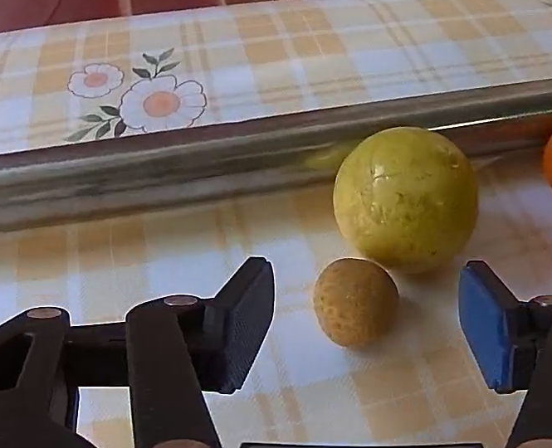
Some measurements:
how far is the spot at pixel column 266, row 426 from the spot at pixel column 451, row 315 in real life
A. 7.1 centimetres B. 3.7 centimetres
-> A
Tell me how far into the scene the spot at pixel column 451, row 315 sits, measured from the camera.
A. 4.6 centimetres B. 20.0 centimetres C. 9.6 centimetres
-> B
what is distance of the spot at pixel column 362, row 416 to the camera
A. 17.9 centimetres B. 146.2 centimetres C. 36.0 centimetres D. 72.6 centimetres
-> A
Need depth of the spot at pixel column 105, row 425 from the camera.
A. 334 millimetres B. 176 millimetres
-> B
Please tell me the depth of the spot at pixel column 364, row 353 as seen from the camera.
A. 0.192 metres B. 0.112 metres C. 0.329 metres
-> A
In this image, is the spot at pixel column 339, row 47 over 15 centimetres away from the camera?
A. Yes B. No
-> A
